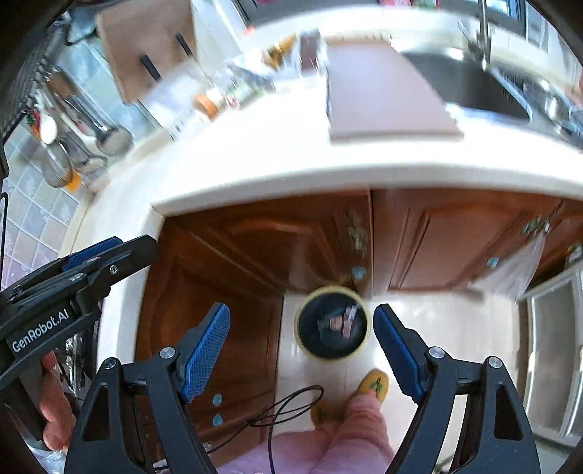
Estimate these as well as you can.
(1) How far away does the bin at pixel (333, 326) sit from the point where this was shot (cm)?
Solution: I'd say 83.1 cm.
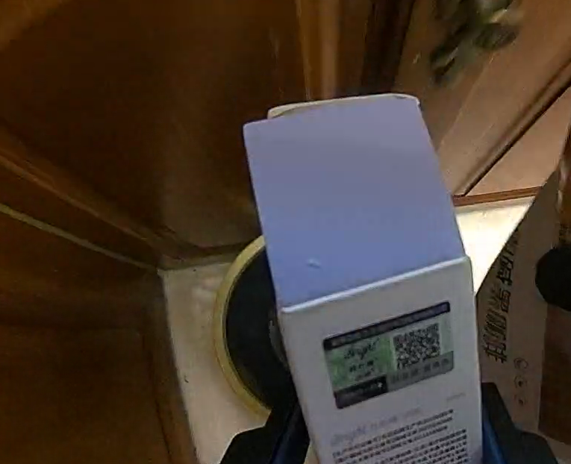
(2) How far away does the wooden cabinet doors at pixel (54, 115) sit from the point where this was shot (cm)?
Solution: I'd say 22.4 cm.
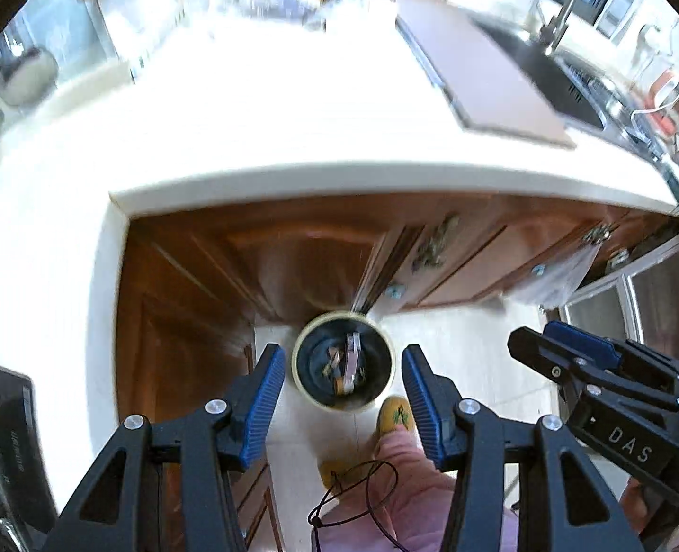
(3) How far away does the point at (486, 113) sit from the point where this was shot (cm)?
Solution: I'd say 23.1 cm.
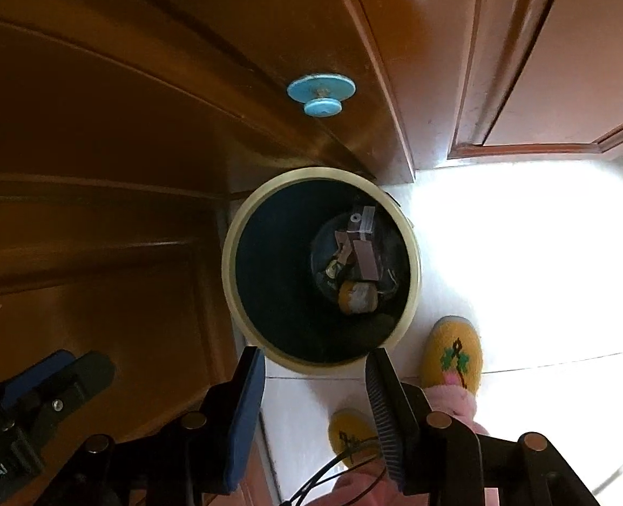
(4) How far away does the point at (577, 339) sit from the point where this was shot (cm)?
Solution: I'd say 44.5 cm.
